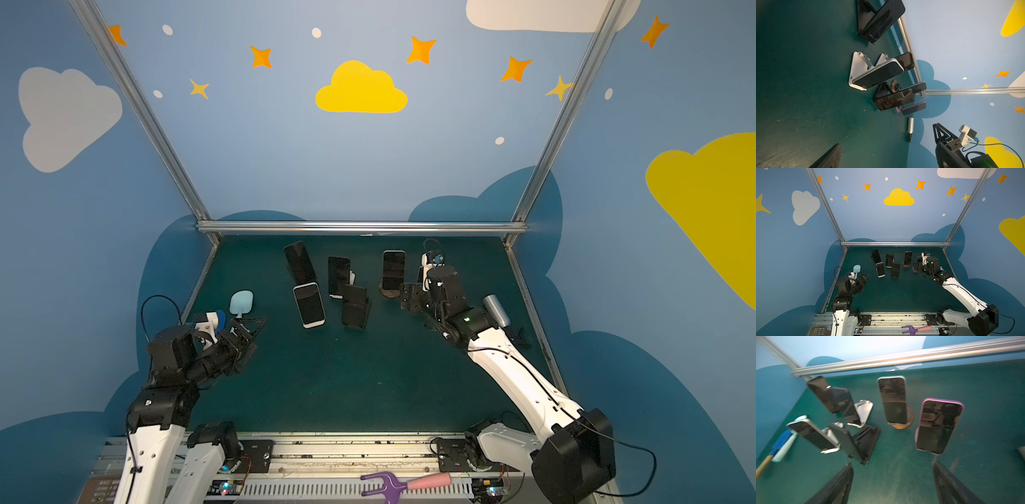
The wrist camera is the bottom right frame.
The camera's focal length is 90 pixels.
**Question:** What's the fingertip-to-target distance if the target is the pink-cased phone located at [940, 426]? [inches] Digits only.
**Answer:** 6.1

